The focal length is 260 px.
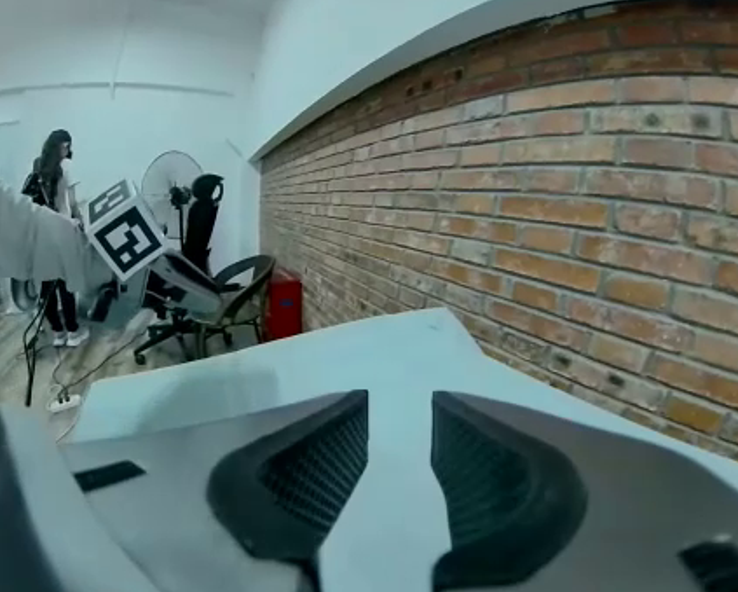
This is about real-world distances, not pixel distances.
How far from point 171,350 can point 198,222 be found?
876mm

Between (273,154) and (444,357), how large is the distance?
2290mm

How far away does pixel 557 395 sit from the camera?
343 mm

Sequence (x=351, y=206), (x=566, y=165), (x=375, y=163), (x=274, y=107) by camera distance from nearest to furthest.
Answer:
(x=566, y=165) → (x=375, y=163) → (x=351, y=206) → (x=274, y=107)

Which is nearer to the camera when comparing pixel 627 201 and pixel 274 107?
pixel 627 201

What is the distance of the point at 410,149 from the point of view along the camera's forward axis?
2.301 ft

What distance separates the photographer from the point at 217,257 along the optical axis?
8.415 ft

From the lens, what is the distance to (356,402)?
105mm

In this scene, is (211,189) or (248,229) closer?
(211,189)

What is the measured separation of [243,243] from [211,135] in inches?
45.06

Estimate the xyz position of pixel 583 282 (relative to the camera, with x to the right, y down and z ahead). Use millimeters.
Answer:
(386, -14, 386)

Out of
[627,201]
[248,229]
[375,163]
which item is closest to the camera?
[627,201]

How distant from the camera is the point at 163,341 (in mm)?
1671

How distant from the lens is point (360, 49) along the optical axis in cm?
60.8

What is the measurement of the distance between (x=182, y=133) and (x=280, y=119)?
154.3 centimetres

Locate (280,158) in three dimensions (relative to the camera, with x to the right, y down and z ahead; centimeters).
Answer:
(-72.9, -106.1, 187.2)

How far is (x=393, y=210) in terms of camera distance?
2.654 ft

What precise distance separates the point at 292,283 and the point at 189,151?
1.890 metres

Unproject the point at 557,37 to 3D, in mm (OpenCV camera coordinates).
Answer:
(366, -508, 291)

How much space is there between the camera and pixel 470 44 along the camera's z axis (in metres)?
0.454

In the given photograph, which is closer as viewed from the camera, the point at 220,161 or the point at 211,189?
the point at 211,189

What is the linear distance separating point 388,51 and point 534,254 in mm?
633

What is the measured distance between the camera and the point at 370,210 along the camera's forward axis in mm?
917
